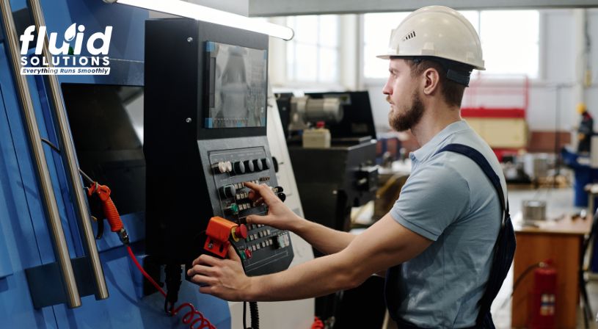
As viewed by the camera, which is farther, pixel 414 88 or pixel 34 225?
pixel 414 88

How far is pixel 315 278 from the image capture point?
1.57 metres

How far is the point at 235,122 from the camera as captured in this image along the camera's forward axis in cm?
178

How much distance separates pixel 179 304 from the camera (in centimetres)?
184

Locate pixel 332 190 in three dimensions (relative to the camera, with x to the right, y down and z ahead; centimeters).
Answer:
(16, 13, 322)

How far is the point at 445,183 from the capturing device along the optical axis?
152 centimetres

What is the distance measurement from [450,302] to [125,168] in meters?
1.05

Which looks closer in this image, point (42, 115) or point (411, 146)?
point (42, 115)

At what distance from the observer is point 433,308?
1.64 meters

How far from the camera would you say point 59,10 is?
62.2 inches

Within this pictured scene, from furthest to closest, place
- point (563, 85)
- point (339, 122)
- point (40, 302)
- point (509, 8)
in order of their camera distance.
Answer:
1. point (563, 85)
2. point (339, 122)
3. point (509, 8)
4. point (40, 302)

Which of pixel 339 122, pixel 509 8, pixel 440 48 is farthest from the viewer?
pixel 339 122

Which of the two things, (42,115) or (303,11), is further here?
(303,11)

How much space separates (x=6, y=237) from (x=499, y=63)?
48.7ft

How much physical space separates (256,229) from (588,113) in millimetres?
12771

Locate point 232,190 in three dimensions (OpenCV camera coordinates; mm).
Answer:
(-164, 64, 1643)

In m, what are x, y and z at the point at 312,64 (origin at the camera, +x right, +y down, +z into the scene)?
(0.27, -1.96, 13.11)

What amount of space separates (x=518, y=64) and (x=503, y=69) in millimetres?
351

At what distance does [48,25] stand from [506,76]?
1465cm

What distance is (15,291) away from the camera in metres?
1.36

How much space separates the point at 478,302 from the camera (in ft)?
5.50

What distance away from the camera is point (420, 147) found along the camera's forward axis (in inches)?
69.2

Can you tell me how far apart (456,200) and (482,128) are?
1314cm
